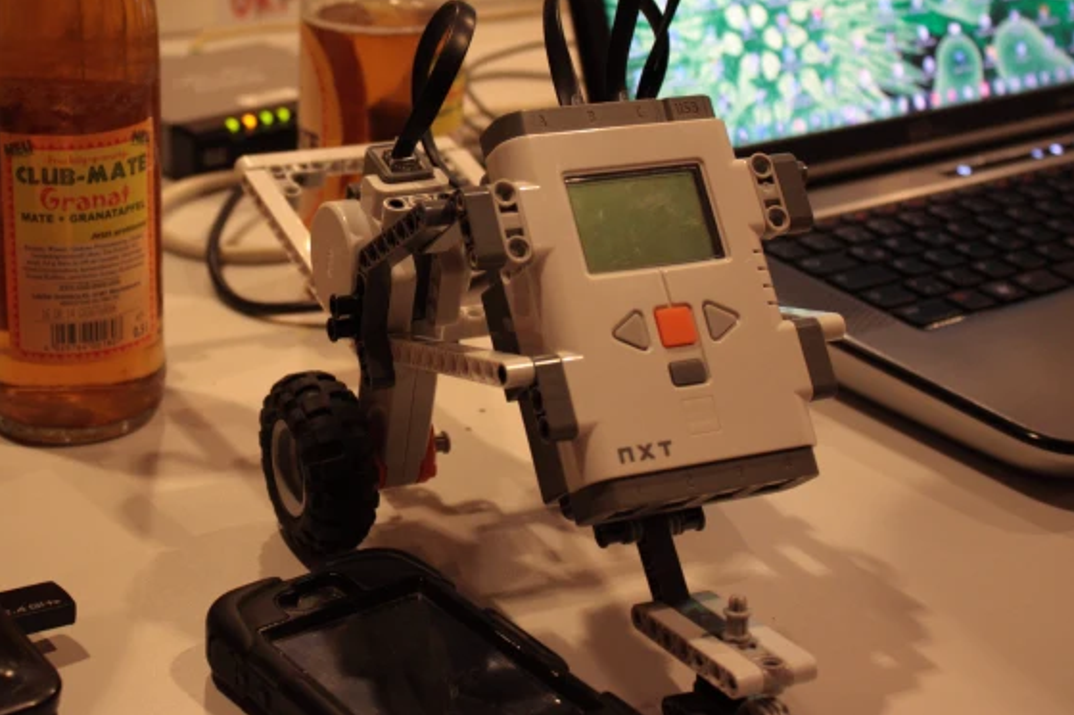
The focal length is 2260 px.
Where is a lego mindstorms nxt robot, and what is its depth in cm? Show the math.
Pixel: (560, 324)
Edges: (407, 125), (814, 669)
Size in pixels = sqrt((814 - 407)**2 + (669 - 125)**2) = 679 px
Physical size ~ 19.6 cm
Distance from the camera = focal length * physical size / size in pixels = 2260 * 19.6 / 679 = 65.2 cm
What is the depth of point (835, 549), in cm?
74.3
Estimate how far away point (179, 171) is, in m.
1.02
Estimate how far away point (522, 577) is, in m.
0.73
